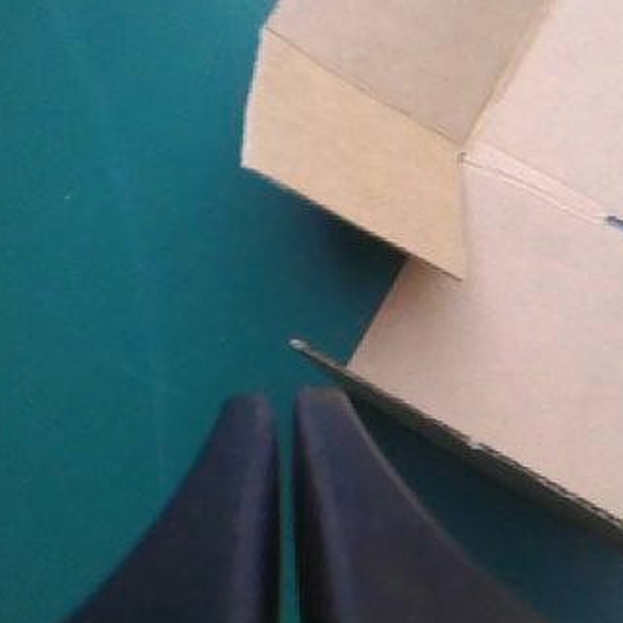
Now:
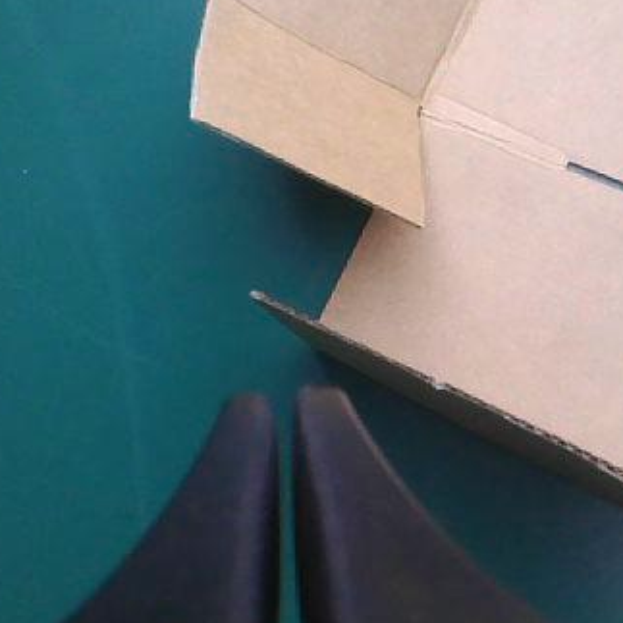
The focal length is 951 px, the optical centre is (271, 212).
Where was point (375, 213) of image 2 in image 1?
[411, 260]
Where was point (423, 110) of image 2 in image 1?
[465, 157]
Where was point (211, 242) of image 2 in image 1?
[250, 271]
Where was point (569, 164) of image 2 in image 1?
[609, 218]
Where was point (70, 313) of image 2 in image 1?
[110, 332]
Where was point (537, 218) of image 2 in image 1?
[574, 270]
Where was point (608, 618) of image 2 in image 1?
out of view
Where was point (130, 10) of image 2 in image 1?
[182, 39]
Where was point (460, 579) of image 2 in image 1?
on the gripper
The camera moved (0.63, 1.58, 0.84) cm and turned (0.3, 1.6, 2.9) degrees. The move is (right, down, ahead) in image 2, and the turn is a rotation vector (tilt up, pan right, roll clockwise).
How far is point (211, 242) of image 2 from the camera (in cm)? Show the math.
Same point in image 1: (250, 271)
Lens distortion: small
With the camera's turn undone = (250, 271) rotated by (-0.3, -1.6, -2.9) degrees = (227, 278)
Parallax in y = 278 - 242 = 36 px
Pixels from centre = 278 - 212 = 66 px
Depth = (focal length * move down - pixels from centre * move ahead) / parallax = (951 * 1.58 - 66 * 0.84) / 36 = (1502.58 - 55.44) / 36 = 1447.14 / 36 = 40.2 cm
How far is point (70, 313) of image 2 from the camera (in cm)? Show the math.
Same point in image 1: (110, 332)
Lens distortion: small
With the camera's turn undone = (110, 332) rotated by (-0.3, -1.6, -2.9) degrees = (89, 346)
Parallax in y = 346 - 313 = 33 px
Pixels from centre = 346 - 212 = 134 px
Depth = (focal length * move down - pixels from centre * move ahead) / parallax = (951 * 1.58 - 134 * 0.84) / 33 = (1502.58 - 112.56) / 33 = 1390.02 / 33 = 42.1 cm
